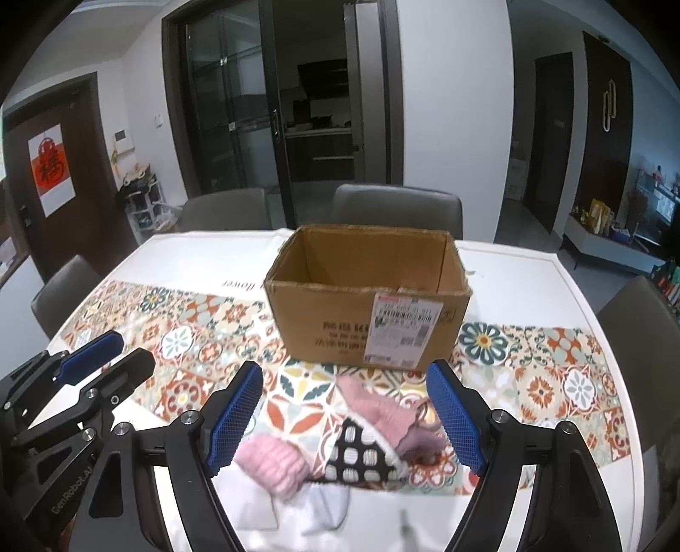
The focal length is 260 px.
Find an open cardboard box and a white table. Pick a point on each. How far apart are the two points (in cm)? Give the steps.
Open cardboard box: pixel (370, 297), depth: about 27.1 cm
White table: pixel (531, 272), depth: about 51.4 cm
Difference in the image plane: about 42.9 cm
Depth difference = 51.4 - 27.1 = 24.3 cm
Total distance = sqrt(difference in the image plane^2 + depth difference^2) = sqrt(42.9^2 + 24.3^2) = 49.3 cm
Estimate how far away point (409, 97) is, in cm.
100.5
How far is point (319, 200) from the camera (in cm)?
282.2
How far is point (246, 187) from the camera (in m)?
1.642
